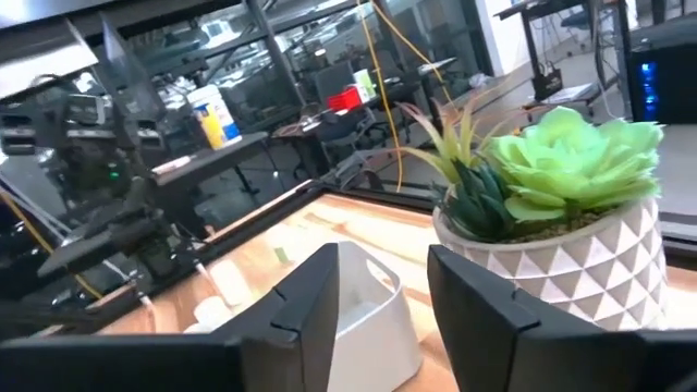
From the viewpoint of this photo, point (187, 262) is 0.71 m away.
From the viewpoint of this photo, point (584, 307) is 0.19 m away.
In the real scene, point (512, 229) and point (499, 74) are separated by 4.86 m, point to point.
The camera is separated from point (66, 17) by 2.91 m.
From where the picture was taken, point (499, 74) is about 4.46 m away.
Point (559, 96) is at a depth of 3.24 m.
